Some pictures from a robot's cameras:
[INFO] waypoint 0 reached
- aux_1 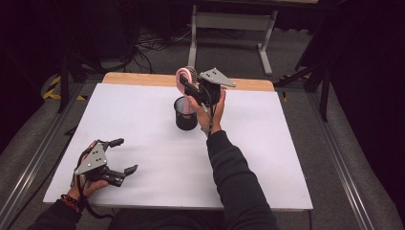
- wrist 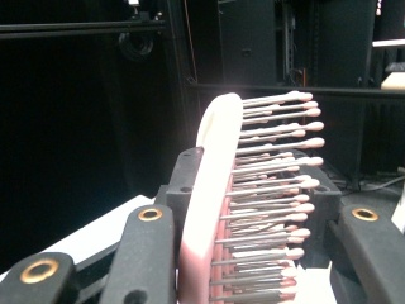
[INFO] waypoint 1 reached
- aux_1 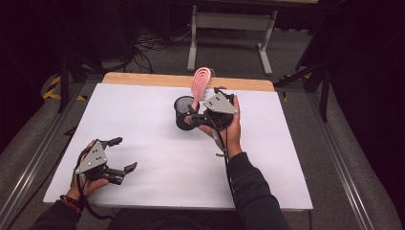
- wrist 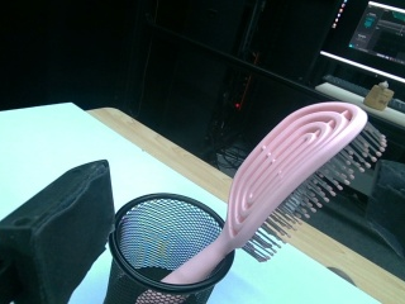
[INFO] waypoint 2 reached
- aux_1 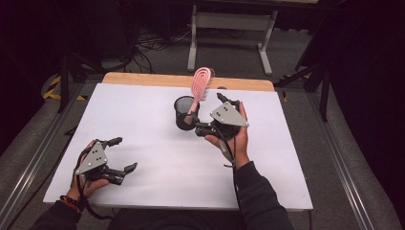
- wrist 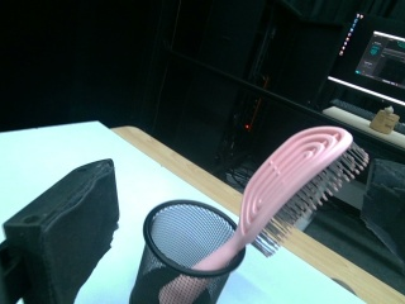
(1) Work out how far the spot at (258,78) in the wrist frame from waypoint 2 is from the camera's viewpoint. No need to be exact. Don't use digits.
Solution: one hundred ninety centimetres
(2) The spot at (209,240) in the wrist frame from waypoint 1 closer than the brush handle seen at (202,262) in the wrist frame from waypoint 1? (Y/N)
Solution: N
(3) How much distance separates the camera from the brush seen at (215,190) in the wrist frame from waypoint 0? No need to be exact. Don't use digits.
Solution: seven centimetres
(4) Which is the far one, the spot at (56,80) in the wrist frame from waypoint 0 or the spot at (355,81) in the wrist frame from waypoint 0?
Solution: the spot at (355,81) in the wrist frame from waypoint 0
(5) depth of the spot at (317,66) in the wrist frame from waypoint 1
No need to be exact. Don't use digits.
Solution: one hundred forty-one centimetres
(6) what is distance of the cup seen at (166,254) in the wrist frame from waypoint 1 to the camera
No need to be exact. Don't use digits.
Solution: twenty-six centimetres
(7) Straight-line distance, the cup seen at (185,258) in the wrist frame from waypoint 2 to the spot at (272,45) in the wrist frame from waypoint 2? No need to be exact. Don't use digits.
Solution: one hundred eighty-five centimetres
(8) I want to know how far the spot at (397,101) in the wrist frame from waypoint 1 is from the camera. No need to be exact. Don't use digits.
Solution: one hundred twenty-seven centimetres
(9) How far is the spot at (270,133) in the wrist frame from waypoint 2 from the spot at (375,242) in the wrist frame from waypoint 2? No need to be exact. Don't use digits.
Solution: one hundred centimetres
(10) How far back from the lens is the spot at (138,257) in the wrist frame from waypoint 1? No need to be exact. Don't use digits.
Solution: twenty-six centimetres
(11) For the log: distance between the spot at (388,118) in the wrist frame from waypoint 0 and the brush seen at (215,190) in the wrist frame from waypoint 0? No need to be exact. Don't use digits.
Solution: one hundred eighty-five centimetres
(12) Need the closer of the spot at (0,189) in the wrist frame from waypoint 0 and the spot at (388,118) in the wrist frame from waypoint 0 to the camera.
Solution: the spot at (0,189) in the wrist frame from waypoint 0
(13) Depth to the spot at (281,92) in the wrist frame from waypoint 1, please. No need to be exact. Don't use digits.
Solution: one hundred seventy centimetres
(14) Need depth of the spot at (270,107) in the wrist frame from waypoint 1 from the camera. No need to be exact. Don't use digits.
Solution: one hundred seventy-nine centimetres
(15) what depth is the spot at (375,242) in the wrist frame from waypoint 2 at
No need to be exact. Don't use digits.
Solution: one hundred seventy-four centimetres
